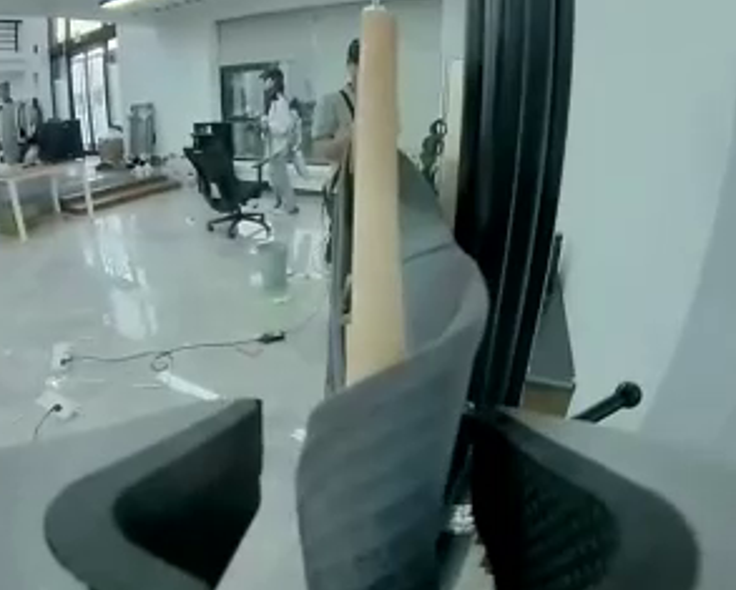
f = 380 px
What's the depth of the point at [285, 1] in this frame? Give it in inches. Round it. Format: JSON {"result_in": 141}
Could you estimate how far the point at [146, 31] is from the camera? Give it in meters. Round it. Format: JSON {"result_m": 4.11}
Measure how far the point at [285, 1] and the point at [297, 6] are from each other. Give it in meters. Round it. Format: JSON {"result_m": 0.18}
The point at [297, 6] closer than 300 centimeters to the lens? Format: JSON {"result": false}
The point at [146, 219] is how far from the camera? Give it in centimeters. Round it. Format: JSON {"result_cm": 379}
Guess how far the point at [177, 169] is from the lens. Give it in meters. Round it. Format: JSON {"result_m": 4.91}
